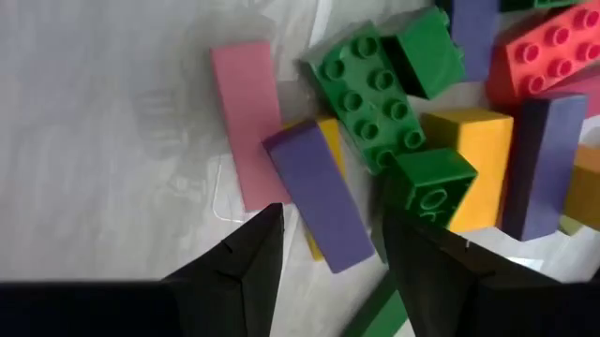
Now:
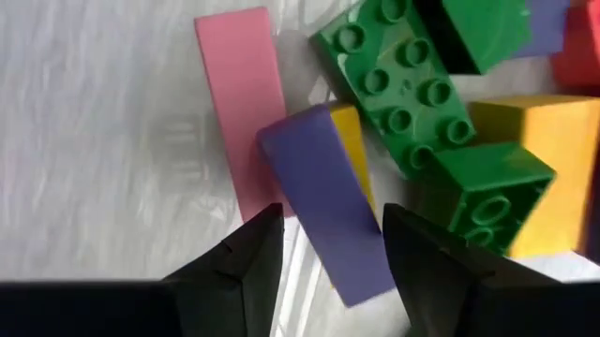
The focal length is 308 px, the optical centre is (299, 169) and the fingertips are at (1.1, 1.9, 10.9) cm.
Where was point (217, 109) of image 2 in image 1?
[227, 118]
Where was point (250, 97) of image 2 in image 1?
[254, 110]
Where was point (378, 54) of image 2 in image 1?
[354, 81]
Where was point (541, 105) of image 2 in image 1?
[471, 121]
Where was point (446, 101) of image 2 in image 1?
[404, 117]
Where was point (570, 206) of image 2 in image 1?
[491, 195]
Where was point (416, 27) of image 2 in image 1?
[384, 61]
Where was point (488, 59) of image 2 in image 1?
[434, 89]
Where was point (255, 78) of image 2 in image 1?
[258, 96]
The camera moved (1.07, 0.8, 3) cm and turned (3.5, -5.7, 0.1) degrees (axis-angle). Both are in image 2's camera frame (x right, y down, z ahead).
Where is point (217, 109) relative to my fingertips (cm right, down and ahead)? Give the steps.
Match in image 1: (227, 118)
Lens distortion: small
With the camera's turn undone = (227, 118) rotated by (-3.5, 5.7, -0.1) degrees = (259, 138)
Parallax in x = 259 − 217 = 42 px
Pixels from centre = 259 − 299 = -40 px
Depth = (focal length × move right − pixels from centre × move ahead) ÷ parallax = (308 × 1.07 − (-40) × 3) ÷ 42 = (329.56 − (-120)) ÷ 42 = 449.56 ÷ 42 = 10.7 cm
Right of the camera = (x − centre x) × depth ÷ focal length = (217 − 299) × 10.7 ÷ 308 = -2.8 cm
Down from the camera = (y − centre y) × depth ÷ focal length = (109 − 169) × 10.7 ÷ 308 = -2.1 cm
From the fingertips = (right, down, depth) − fingertips = (-2.8, -2.1, 10.7) − (1.1, 1.9, 10.9) = (-3.9, -4.0, -0.2) cm
Between the fingers? no
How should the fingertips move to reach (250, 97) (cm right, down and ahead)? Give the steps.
Match in image 1: (254, 110)
Lens distortion: small
With the camera's turn undone = (254, 110) rotated by (-3.5, 5.7, -0.1) degrees = (285, 130)
Parallax in x = 285 − 250 = 35 px
Pixels from centre = 285 − 299 = -14 px
Depth = (focal length × move right − pixels from centre × move ahead) ÷ parallax = (308 × 1.07 − (-14) × 3) ÷ 35 = (329.56 − (-42)) ÷ 35 = 371.56 ÷ 35 = 10.6 cm
Right of the camera = (x − centre x) × depth ÷ focal length = (250 − 299) × 10.6 ÷ 308 = -1.7 cm
Down from the camera = (y − centre y) × depth ÷ focal length = (97 − 169) × 10.6 ÷ 308 = -2.5 cm
From the fingertips = (right, down, depth) − fingertips = (-1.7, -2.5, 10.6) − (1.1, 1.9, 10.9) = (-2.8, -4.4, -0.3) cm
Between the fingers? no
